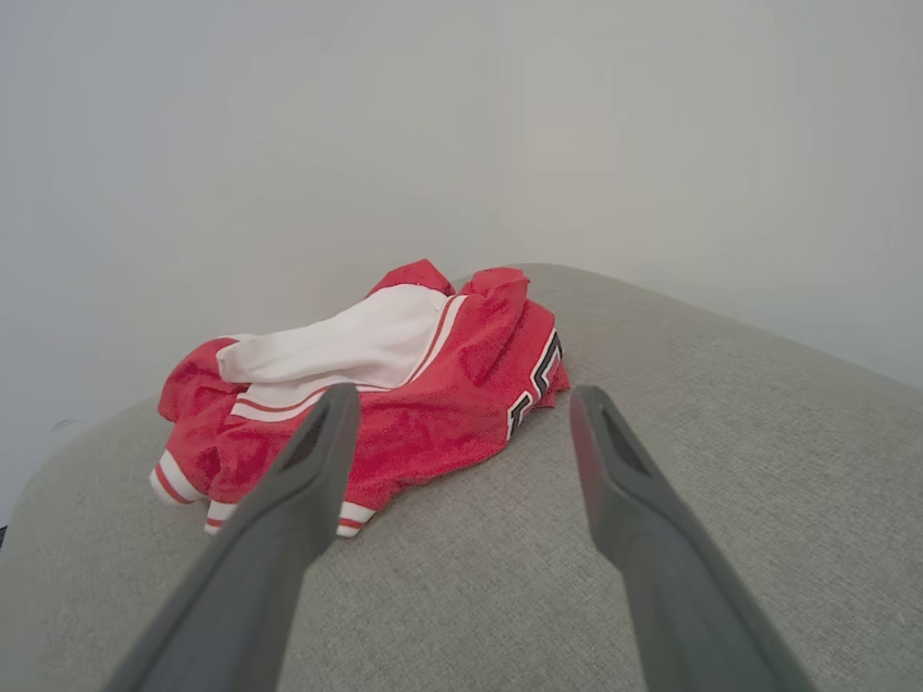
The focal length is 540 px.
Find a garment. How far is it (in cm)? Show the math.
Position in the image: (446, 354)
Endpoints: (154, 487), (555, 332)
Apparent span = √((555 - 154)² + (487 - 332)²) = 430 px
Actual span ≈ 23.9 cm
Distance from the camera = focal length · actual span / apparent span = 540 · 23.9 / 430 = 30.0 cm
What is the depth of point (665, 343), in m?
0.392
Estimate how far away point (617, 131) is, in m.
0.623
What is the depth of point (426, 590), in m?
0.234
